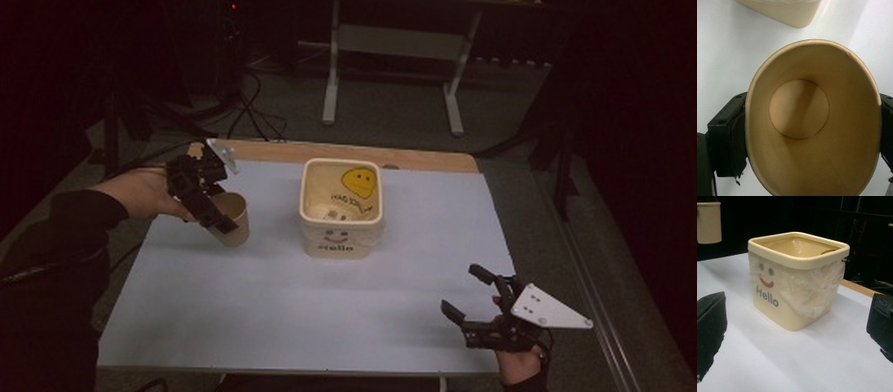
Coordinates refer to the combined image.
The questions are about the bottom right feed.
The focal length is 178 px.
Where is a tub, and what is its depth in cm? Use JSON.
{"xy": [796, 277], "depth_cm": 28.4}
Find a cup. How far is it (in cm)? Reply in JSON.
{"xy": [707, 223], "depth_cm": 37.1}
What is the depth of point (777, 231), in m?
1.374
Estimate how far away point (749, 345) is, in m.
0.306
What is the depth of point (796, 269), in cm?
27.6
